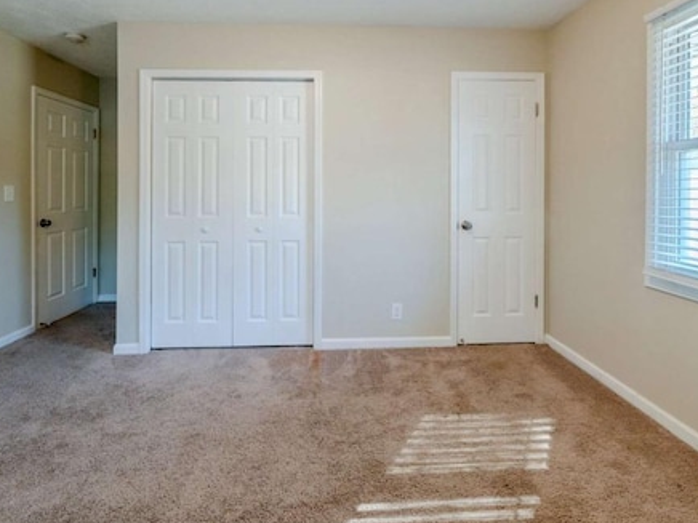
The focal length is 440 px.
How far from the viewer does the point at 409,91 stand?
10.6ft

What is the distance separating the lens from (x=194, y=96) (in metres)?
3.22

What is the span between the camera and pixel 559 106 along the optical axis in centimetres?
309

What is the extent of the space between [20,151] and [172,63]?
1.53 metres

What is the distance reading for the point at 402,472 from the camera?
189cm

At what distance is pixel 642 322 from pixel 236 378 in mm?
2409

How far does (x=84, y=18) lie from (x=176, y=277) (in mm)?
1952

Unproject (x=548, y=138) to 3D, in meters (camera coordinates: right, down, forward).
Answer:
(1.52, -0.94, 3.25)

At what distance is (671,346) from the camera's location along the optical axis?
2157 millimetres

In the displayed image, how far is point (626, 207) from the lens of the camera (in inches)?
96.2

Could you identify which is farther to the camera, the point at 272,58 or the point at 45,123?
the point at 45,123

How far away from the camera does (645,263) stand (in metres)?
2.30

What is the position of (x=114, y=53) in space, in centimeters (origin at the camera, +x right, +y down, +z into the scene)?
(-206, -184, 382)

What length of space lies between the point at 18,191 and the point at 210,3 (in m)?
2.22

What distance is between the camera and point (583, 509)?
164cm

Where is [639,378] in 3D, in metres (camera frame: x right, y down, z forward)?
(1.59, 0.63, 2.39)

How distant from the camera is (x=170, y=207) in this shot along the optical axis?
3.30m

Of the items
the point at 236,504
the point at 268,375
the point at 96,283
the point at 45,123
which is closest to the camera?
the point at 236,504

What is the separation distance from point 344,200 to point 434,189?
2.26 ft

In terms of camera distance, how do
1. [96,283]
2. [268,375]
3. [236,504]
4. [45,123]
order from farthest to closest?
[96,283], [45,123], [268,375], [236,504]

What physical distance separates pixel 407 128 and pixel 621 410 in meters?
2.25

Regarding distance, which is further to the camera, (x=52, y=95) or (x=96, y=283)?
(x=96, y=283)

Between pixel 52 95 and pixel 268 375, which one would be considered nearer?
pixel 268 375
